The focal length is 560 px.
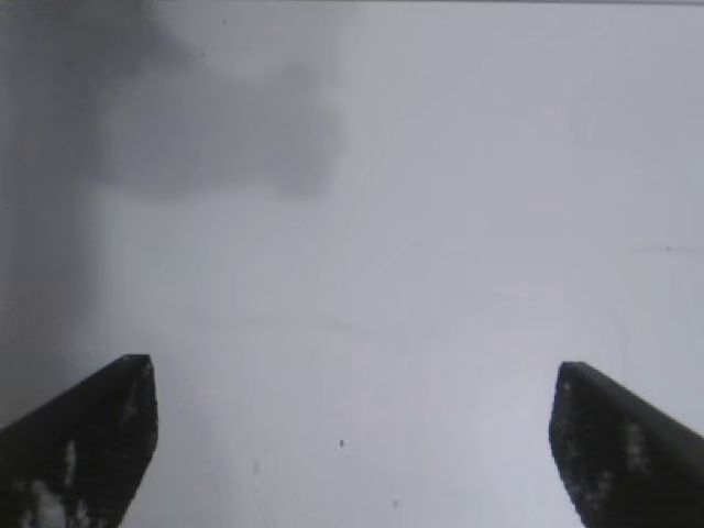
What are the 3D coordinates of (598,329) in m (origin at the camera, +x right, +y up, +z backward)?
(0.121, -0.039, -0.284)

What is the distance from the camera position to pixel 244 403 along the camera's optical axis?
0.946 ft

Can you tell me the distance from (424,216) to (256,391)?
0.123m

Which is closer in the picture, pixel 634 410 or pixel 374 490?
pixel 634 410

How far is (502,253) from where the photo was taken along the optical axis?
284 mm

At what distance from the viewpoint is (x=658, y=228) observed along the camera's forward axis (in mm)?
282

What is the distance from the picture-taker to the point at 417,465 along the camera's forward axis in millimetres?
288

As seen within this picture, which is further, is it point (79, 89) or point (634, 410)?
point (79, 89)

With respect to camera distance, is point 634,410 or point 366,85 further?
point 366,85

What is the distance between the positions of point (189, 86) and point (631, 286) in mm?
242

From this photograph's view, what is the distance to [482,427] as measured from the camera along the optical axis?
11.29 inches

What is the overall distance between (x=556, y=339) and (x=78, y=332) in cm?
24.1

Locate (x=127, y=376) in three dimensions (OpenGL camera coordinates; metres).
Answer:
(-0.042, -0.023, -0.106)

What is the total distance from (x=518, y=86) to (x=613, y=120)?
0.049 m

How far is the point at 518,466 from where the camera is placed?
0.287 metres

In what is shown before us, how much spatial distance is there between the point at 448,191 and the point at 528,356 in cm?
9.2

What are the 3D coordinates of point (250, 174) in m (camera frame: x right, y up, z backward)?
(-0.053, 0.039, -0.285)

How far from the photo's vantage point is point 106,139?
0.939ft

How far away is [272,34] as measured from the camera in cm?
28.3

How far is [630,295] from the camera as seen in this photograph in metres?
0.283

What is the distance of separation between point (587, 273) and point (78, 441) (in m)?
0.251
